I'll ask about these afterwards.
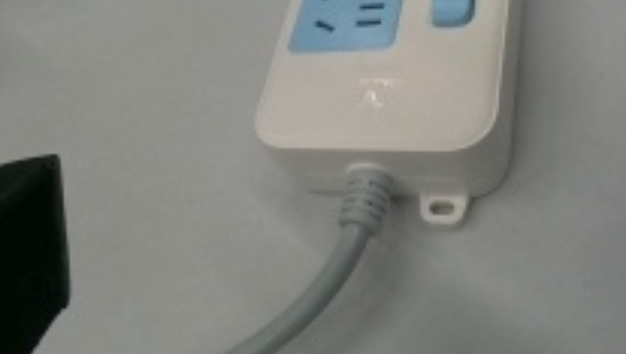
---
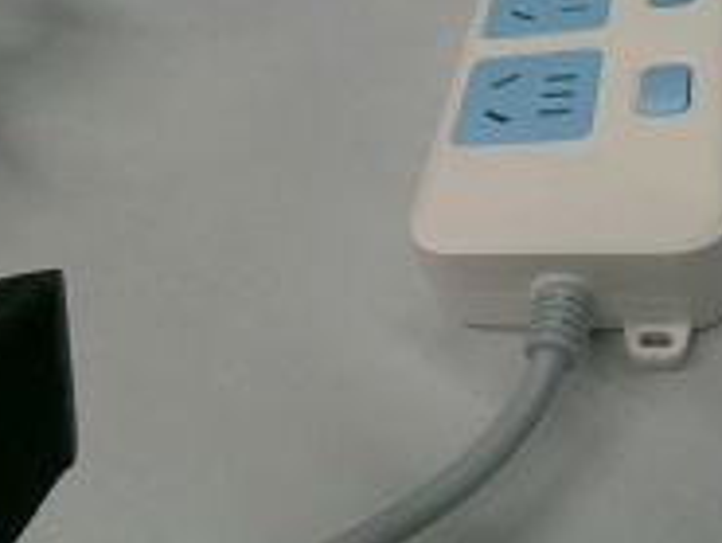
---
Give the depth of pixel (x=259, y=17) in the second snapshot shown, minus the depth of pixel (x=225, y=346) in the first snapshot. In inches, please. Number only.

5.9

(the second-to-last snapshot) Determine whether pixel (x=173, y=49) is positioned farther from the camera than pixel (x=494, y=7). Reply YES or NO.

YES.

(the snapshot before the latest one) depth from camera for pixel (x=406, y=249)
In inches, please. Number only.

7.4

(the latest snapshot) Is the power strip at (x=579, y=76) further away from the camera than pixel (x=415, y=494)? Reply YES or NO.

YES.

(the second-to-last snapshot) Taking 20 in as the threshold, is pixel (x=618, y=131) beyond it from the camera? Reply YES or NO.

NO.

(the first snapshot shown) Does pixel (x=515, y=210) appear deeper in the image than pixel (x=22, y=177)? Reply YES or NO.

YES.

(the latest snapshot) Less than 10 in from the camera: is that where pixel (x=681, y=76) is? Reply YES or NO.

YES.

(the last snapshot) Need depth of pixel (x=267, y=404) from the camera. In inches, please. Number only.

8.5

